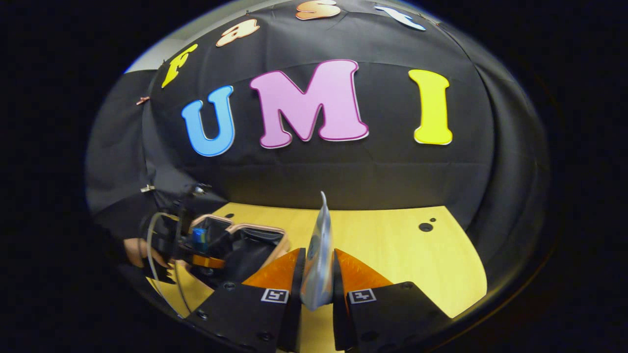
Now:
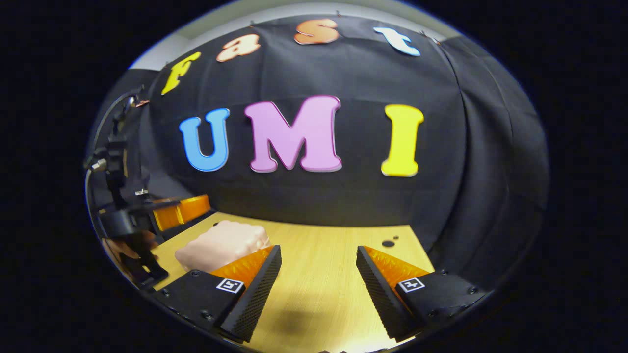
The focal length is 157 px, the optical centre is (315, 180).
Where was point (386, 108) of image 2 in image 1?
[409, 71]
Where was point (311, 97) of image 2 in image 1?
[324, 62]
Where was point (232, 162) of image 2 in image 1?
[239, 141]
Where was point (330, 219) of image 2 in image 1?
[357, 202]
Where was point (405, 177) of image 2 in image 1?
[440, 145]
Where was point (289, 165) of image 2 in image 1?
[306, 137]
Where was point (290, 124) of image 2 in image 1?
[304, 91]
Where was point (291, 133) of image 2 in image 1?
[306, 100]
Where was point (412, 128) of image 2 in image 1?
[440, 93]
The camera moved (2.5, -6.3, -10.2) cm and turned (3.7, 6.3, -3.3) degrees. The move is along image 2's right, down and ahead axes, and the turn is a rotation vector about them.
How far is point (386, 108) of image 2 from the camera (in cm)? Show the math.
Match in image 1: (409, 71)
Lens distortion: too large to triangulate
Depth by eye ≈ 49.0 cm
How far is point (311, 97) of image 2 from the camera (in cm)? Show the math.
Match in image 1: (324, 62)
Lens distortion: too large to triangulate
Depth by eye ≈ 50.4 cm
